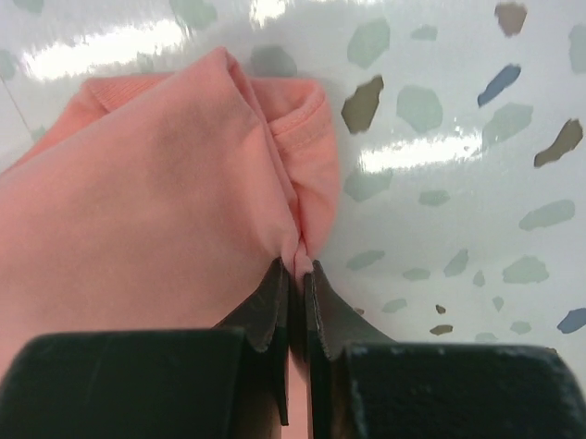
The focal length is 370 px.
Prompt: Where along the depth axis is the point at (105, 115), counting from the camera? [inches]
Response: 5.0

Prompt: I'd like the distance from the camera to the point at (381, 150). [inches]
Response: 5.2

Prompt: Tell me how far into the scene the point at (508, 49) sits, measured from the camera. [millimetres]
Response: 117

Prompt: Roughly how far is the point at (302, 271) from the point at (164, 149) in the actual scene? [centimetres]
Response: 6.4

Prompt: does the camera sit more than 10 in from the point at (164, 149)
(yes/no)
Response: No.

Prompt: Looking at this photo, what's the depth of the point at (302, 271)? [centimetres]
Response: 12.9

